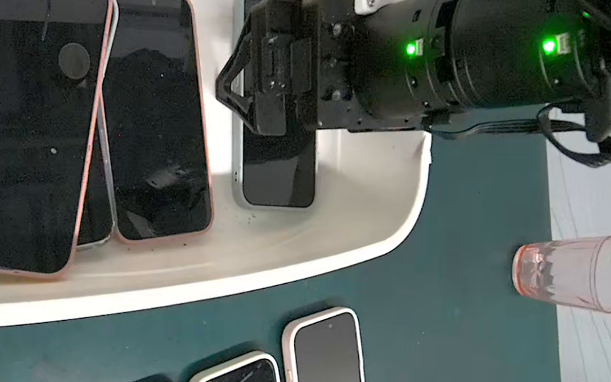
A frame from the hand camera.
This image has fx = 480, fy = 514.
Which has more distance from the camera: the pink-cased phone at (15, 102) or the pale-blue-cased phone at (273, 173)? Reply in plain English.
Probably the pale-blue-cased phone.

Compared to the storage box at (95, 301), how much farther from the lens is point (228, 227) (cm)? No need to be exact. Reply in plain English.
Roughly 15 centimeters.

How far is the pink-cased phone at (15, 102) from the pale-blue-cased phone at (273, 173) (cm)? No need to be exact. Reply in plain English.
Straight line: 19 centimeters.

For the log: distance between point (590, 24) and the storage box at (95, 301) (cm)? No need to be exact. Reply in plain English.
roughly 20 centimeters

